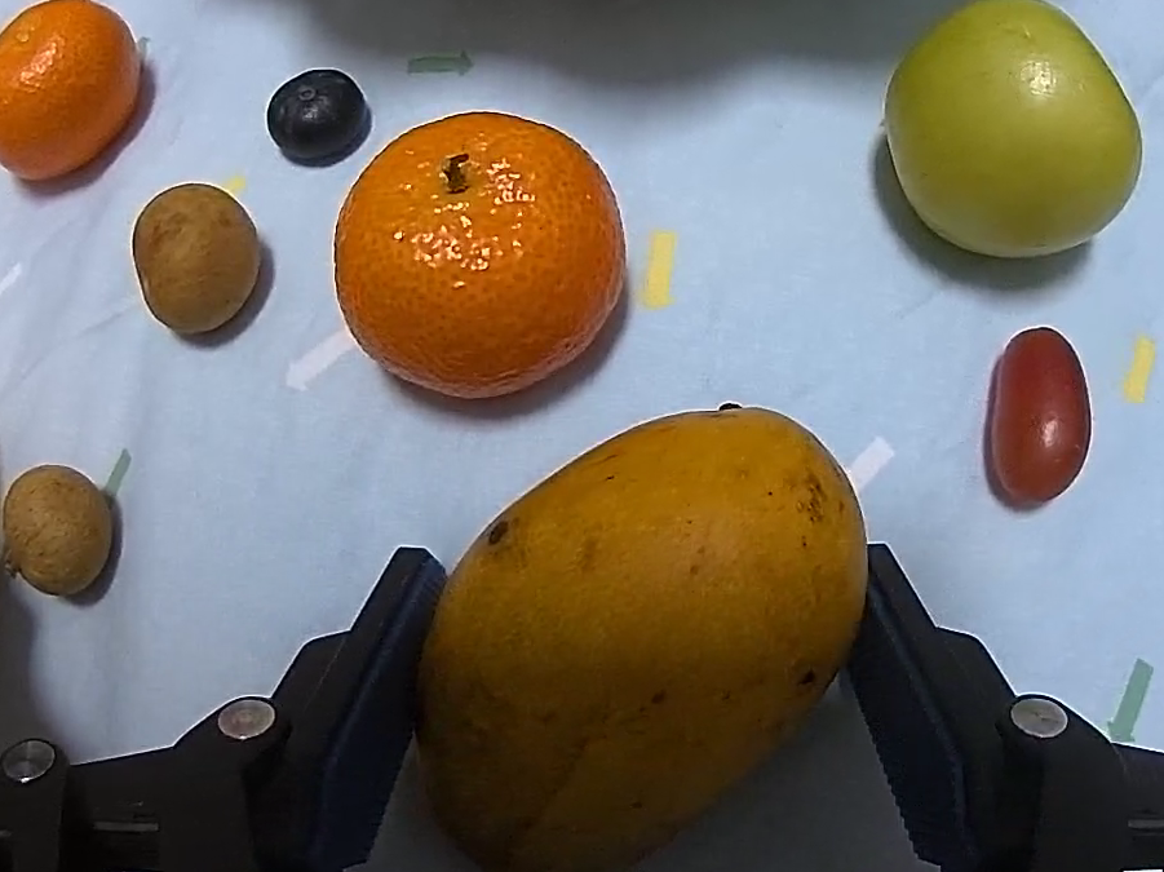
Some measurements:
<question>Would the horizontal pixel coordinate of the centre be larger than that of the red cherry tomato seen at (1040, 386)?</question>
<answer>no</answer>
<question>Would the gripper need to open wider for the citrus fruit seen at (481, 259) than for the blueberry?</question>
<answer>yes</answer>
<question>Suppose the blueberry and the green fruit seen at (1012, 129) trade spots. Would the blueberry then be the one farther left in the image?</question>
<answer>no</answer>
<question>In the camera's image, would moving the red cherry tomato seen at (1040, 386) straight to the left head it toward the citrus fruit seen at (481, 259)?</question>
<answer>yes</answer>
<question>To line the green fruit seen at (1012, 129) up vertically with the blueberry in the picture, must the green fruit seen at (1012, 129) slide to the right?</question>
<answer>no</answer>
